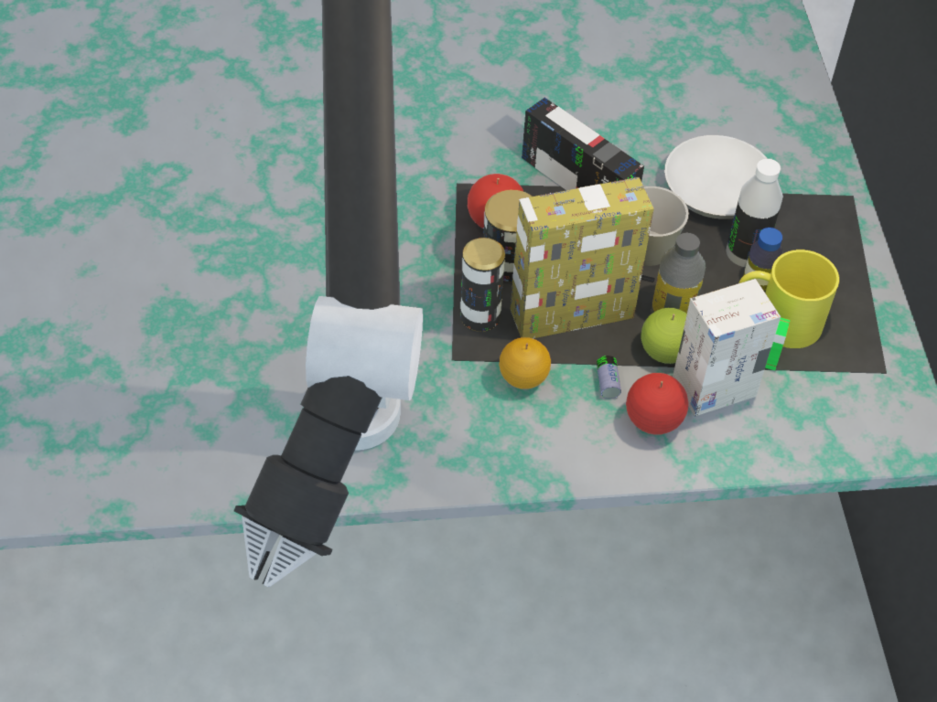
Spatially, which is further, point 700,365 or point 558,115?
point 558,115

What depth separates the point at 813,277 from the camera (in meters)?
2.033

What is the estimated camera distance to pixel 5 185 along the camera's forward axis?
2.169 metres

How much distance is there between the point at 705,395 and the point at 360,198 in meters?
0.695

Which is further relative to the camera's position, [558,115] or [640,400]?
[558,115]

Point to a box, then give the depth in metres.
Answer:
(572, 150), 2.127 metres

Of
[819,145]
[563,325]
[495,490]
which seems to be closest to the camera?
[495,490]

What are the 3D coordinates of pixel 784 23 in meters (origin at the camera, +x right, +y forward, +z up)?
(0.499, 2.430, 0.517)

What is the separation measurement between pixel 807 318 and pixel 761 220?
15.1 centimetres

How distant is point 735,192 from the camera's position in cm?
219.6

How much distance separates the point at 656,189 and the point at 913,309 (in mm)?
583

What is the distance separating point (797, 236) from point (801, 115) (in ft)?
0.809

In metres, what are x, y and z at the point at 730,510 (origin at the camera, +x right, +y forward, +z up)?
(0.483, 2.838, -0.294)

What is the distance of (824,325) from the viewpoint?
2057mm

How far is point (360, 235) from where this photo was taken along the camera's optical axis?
1.382 metres

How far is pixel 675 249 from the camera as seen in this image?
1955 millimetres

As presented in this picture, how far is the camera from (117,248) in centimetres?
210.5

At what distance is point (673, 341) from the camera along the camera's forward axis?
77.23 inches

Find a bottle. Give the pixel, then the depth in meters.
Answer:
(679, 274), 1.963 meters
